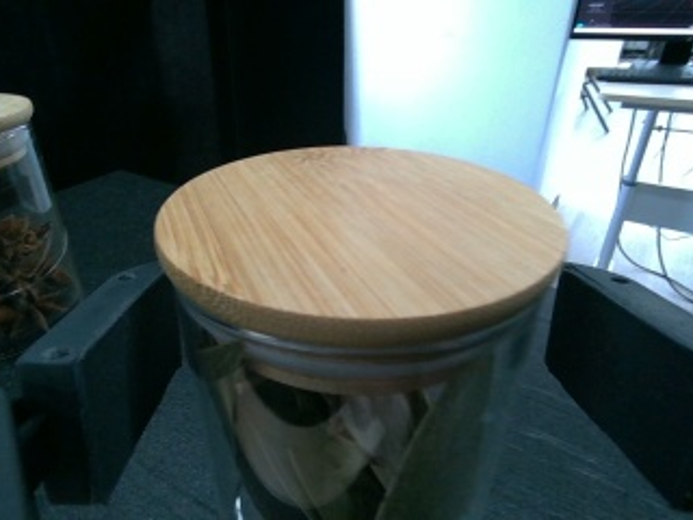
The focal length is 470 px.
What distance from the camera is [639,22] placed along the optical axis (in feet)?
4.542

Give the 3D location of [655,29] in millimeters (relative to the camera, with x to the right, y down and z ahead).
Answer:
(877, -658, 1380)

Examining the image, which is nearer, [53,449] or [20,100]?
[53,449]

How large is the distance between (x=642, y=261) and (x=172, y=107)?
1.874 meters

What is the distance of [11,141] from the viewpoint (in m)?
0.151

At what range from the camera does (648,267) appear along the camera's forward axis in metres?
1.918

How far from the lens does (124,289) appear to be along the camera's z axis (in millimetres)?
79

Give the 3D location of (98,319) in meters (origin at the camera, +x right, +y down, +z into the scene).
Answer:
(-0.038, 0.009, 0.070)

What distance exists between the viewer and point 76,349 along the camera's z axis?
6.2cm

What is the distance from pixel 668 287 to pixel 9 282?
210.5cm

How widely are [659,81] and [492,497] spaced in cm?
152.8

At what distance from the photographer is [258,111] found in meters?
1.465

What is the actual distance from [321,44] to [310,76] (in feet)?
0.324

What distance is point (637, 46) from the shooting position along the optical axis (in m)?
1.524

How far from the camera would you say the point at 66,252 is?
18.6 centimetres

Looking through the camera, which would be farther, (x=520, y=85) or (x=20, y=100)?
(x=520, y=85)

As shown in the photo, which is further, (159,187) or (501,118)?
(501,118)
